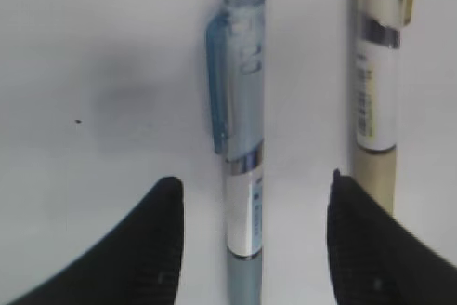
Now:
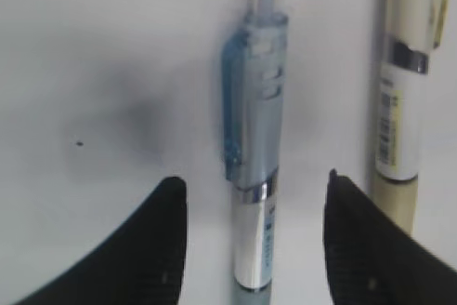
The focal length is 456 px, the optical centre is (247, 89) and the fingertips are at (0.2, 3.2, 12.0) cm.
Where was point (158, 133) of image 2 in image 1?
[153, 111]
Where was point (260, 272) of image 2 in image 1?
[251, 241]
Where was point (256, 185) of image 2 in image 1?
[243, 156]
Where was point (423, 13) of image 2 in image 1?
out of view
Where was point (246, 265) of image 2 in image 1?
[238, 234]
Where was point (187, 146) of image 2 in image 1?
[179, 123]
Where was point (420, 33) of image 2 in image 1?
[389, 9]
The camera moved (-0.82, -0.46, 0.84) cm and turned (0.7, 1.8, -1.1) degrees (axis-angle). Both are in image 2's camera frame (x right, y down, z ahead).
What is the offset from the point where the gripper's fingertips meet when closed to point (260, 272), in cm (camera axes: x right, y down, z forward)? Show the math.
Match in image 1: (251, 241)
Lens distortion: small
Without the rotation = (251, 241) rotated by (-0.7, -1.8, 1.1) degrees = (234, 247)
Parallax in x = 234 − 260 = -26 px
Pixels from centre = 234 − 247 = -13 px
Depth = (focal length × move right − pixels from centre × move ahead) / parallax = (456 × (-0.82) − (-13) × 0.84) / (-26) = (-373.92 − (-10.92)) / (-26) = -363 / (-26) = 14.0 cm
Right of the camera = (x − centre x) × depth / focal length = (260 − 247) × 14.0 / 456 = 0.4 cm
Down from the camera = (y − centre y) × depth / focal length = (272 − 89) × 14.0 / 456 = 5.6 cm
Offset = (right, down, depth) − fingertips = (0.4, 5.6, 14.0) − (0.2, 3.2, 12.0) = (0.2, 2.4, 2.0) cm
Would closing now pinch that exact spot? no
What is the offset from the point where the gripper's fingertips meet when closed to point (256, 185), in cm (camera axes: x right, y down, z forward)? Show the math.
Match in image 1: (243, 156)
Lens distortion: small
Without the rotation = (243, 156) rotated by (-0.7, -1.8, 1.1) degrees = (227, 162)
Parallax in x = 227 − 256 = -29 px
Pixels from centre = 227 − 247 = -20 px
Depth = (focal length × move right − pixels from centre × move ahead) / parallax = (456 × (-0.82) − (-20) × 0.84) / (-29) = (-373.92 − (-16.8)) / (-29) = -357.12 / (-29) = 12.3 cm
Right of the camera = (x − centre x) × depth / focal length = (256 − 247) × 12.3 / 456 = 0.2 cm
Down from the camera = (y − centre y) × depth / focal length = (185 − 89) × 12.3 / 456 = 2.6 cm
Offset = (right, down, depth) − fingertips = (0.2, 2.6, 12.3) − (0.2, 3.2, 12.0) = (0.0, -0.6, 0.3) cm
Would closing now pinch that exact spot? yes
